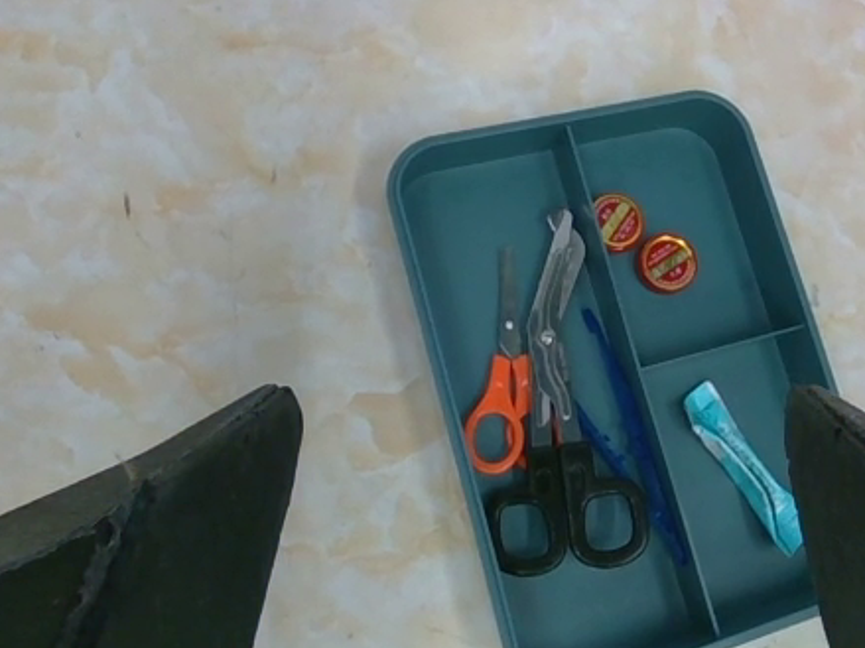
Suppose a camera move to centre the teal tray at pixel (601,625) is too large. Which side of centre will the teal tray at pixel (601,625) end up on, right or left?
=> left
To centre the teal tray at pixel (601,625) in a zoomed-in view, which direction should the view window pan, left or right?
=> right
